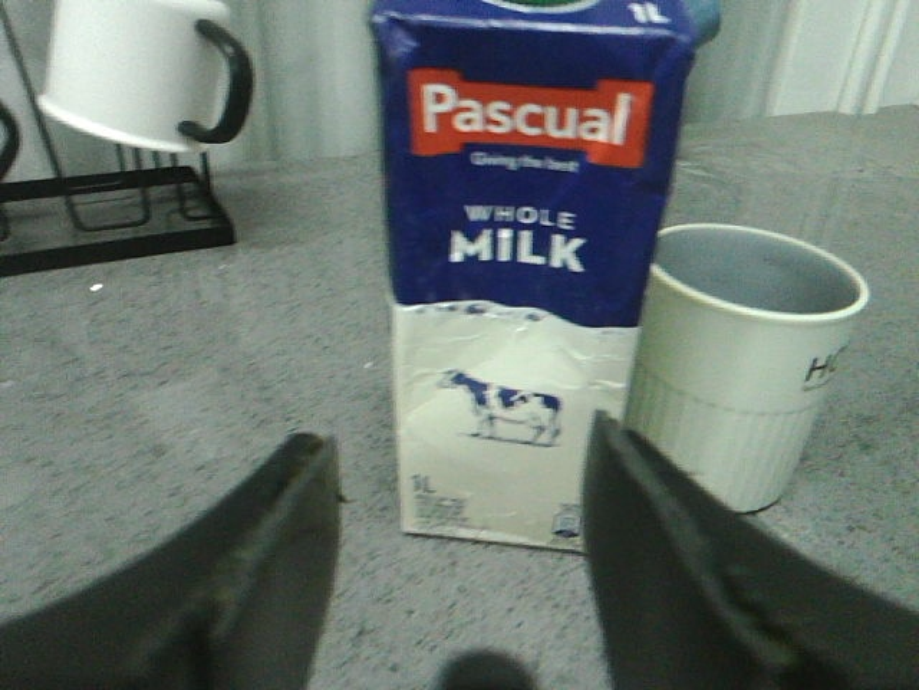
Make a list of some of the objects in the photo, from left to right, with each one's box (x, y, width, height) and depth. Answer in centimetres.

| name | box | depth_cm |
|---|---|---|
| black metal rack | [0, 3, 235, 273] | 50.8 |
| white cup | [39, 0, 214, 152] | 37.2 |
| blue milk carton | [372, 0, 326, 551] | 17.3 |
| white cup | [623, 224, 246, 288] | 23.9 |

